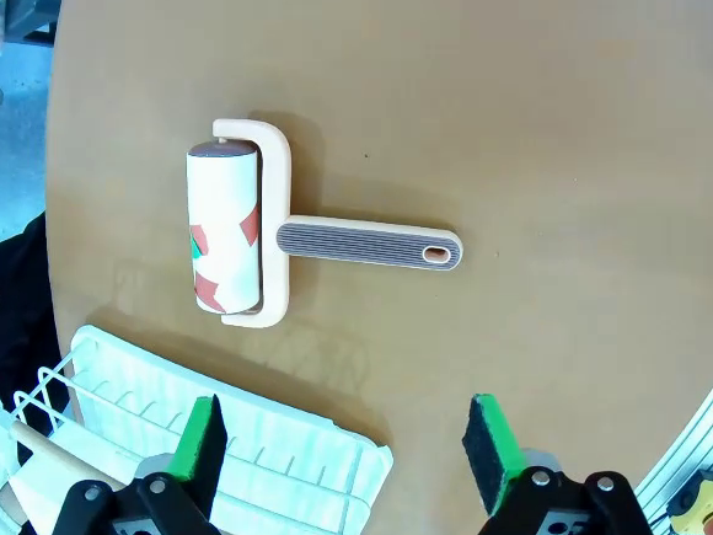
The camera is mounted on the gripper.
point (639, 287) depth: 26.8 cm
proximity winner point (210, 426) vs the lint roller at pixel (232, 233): point (210, 426)
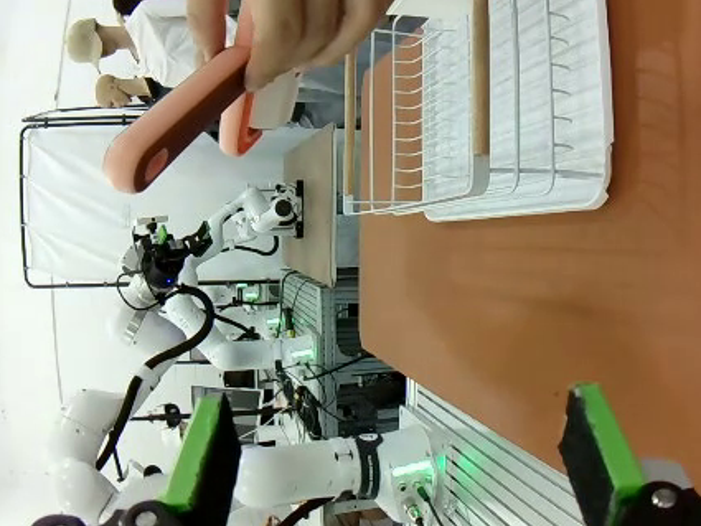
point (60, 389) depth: 407.8 cm
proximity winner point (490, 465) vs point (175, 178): point (490, 465)
